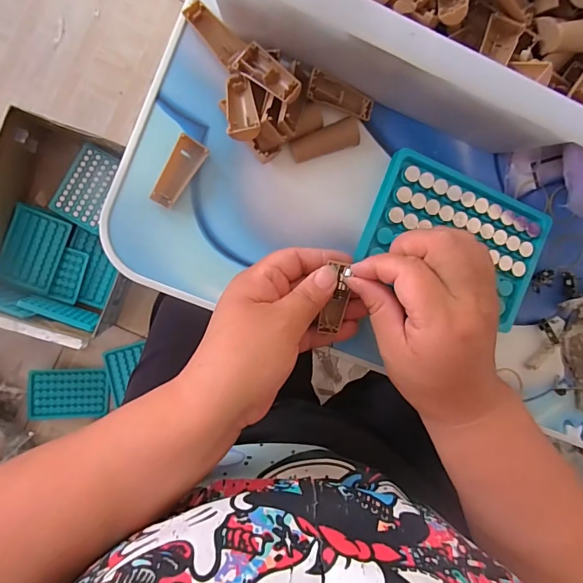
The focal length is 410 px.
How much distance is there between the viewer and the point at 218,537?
0.206 meters

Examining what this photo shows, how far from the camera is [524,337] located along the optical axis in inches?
13.34

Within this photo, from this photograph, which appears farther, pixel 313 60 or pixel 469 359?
pixel 313 60

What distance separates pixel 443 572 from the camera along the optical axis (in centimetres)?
21.3

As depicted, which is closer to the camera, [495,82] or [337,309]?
[495,82]

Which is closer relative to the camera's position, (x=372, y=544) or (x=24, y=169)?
(x=372, y=544)

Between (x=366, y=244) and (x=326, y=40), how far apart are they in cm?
14.0

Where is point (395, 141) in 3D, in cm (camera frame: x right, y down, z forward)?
(7.8, -11.3, 30.7)

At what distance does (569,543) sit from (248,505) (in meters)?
0.196

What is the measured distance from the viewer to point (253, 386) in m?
0.227

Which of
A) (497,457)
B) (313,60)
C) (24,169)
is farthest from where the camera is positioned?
(24,169)

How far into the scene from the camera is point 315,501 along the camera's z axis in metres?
0.239

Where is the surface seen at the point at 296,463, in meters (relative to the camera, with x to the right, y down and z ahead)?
(0.004, 0.132, 0.322)

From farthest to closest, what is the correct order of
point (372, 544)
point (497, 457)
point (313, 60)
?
point (313, 60) > point (497, 457) > point (372, 544)

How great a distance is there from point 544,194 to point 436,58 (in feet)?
0.640

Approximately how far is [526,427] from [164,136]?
30.7 cm

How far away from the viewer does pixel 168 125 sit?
0.947ft

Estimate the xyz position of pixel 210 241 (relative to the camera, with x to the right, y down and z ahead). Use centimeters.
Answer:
(-5.8, -3.6, 29.9)

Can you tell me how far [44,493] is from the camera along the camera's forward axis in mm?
221

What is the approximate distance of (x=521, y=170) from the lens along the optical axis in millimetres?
326

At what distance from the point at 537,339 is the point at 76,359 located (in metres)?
0.783

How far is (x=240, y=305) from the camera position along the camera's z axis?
0.243 meters

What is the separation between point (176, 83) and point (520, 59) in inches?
8.79
